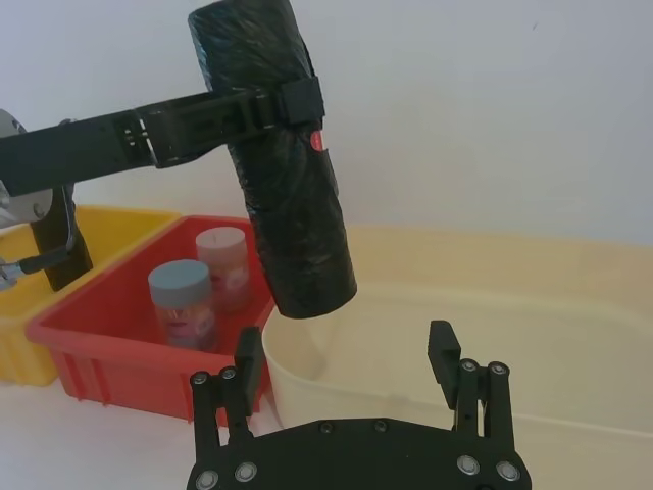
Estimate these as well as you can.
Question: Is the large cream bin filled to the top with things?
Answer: No, it isn't.

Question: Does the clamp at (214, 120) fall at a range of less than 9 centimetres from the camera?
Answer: No.

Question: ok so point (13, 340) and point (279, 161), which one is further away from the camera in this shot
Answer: Point (13, 340).

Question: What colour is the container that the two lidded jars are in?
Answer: The container holding the jars is red.

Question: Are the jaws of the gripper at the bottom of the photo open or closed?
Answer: The jaws at the bottom are open, with a wide gap between them.

